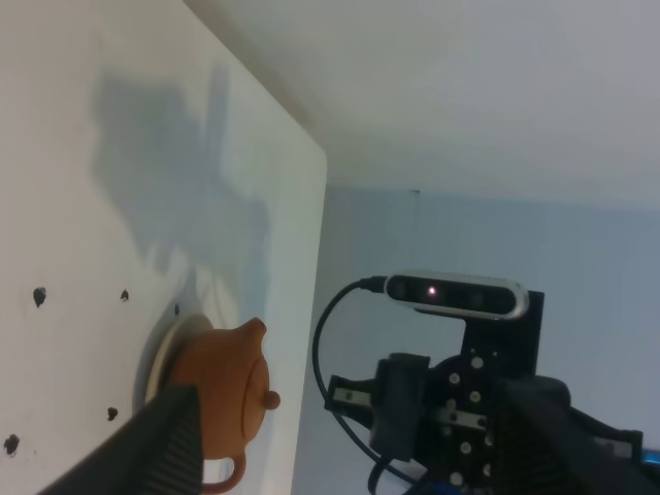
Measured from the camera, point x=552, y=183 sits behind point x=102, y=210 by 342 mm.
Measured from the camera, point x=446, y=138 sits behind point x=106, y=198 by 259 mm.
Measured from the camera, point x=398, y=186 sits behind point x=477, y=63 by 277 mm.
